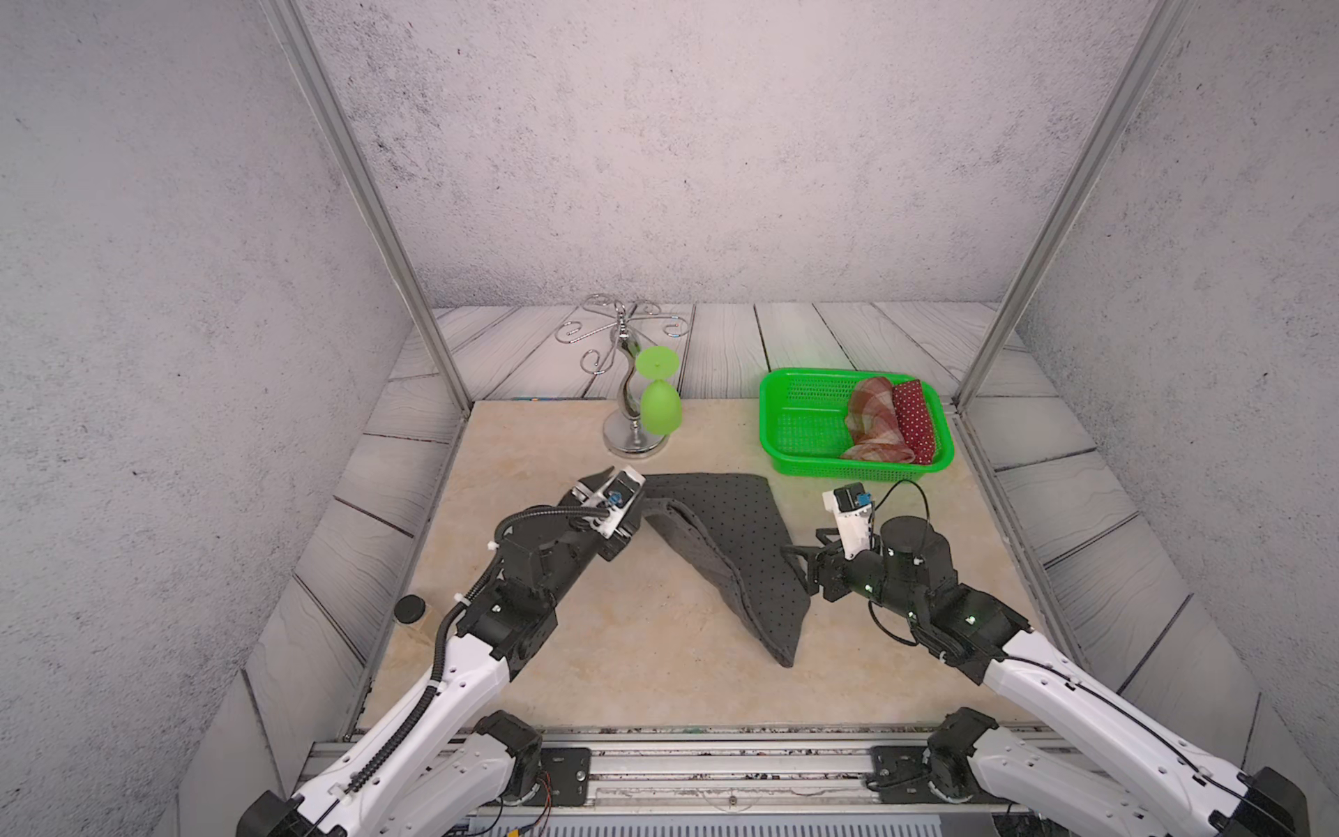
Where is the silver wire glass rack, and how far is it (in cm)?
(625, 436), 116.7 cm
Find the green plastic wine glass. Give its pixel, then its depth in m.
(660, 411), 1.003 m
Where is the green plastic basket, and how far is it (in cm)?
(803, 412), 120.2 cm
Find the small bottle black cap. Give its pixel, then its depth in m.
(409, 608), 0.811 m
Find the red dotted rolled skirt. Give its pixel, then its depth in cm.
(913, 419), 107.1 cm
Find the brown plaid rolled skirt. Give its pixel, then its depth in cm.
(872, 420), 106.2 cm
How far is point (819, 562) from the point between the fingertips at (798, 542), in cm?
9.5
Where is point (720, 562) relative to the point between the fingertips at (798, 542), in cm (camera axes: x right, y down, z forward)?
-11.3, 3.4, 1.9
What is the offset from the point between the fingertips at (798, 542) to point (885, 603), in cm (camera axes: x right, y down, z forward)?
7.5, 4.7, -13.5
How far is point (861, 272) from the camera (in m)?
1.03
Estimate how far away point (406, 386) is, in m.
1.03
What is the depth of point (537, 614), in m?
0.56
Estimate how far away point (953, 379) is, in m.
1.23
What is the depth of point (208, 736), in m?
0.60
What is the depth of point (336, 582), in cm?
82.1
